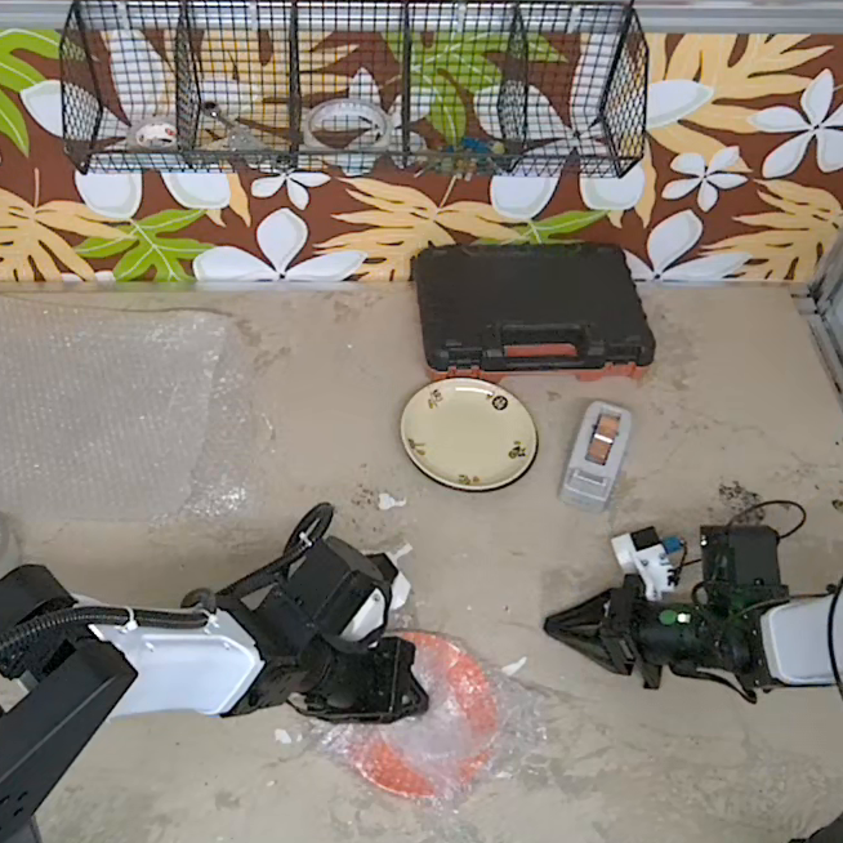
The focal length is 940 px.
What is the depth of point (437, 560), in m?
0.99
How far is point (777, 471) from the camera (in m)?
1.06
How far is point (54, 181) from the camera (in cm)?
114.2
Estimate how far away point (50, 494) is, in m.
1.02
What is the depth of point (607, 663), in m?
0.88
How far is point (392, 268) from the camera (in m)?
1.25
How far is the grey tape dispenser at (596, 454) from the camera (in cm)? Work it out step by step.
Actual size: about 12.3 cm
Opposite edges: (581, 507), (612, 402)
Apparent size = sqrt((612 - 581)^2 + (507 - 402)^2) = 109 px
Distance from the camera = focal length * actual size / apparent size = 940 * 12.3 / 109 = 106.1 cm
